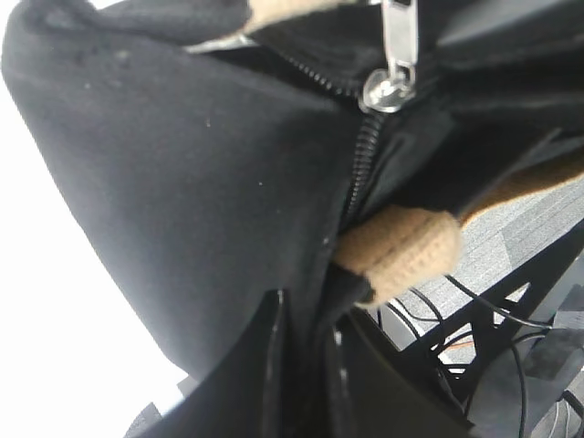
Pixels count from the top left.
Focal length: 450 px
Prompt: Give the depth of the spot at pixel x=92, y=416 relative to the camera.
A) 30 cm
B) 61 cm
Response: A) 30 cm

Prompt: Taking 63 cm as the threshold, is the spot at pixel x=62, y=386 beyond it from the camera?
A) Yes
B) No
Response: B) No

Prompt: Which one is farther, camera-wise: the spot at pixel x=498, y=239 or the spot at pixel x=499, y=305?
A) the spot at pixel x=499, y=305
B) the spot at pixel x=498, y=239
Response: B) the spot at pixel x=498, y=239

